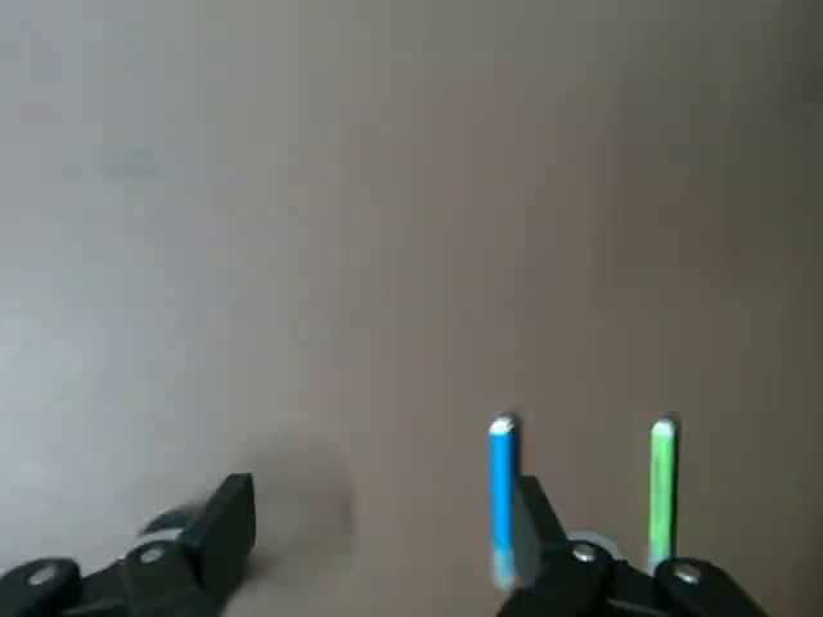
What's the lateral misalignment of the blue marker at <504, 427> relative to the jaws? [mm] right 74 mm
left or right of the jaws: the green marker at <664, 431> right
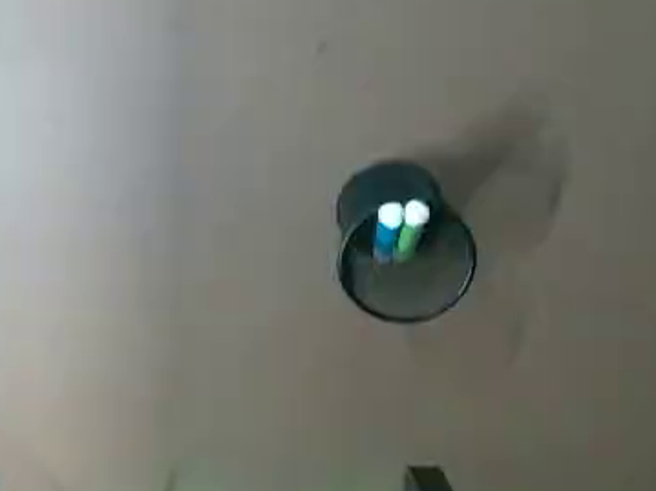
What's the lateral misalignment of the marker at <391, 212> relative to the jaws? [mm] right 104 mm
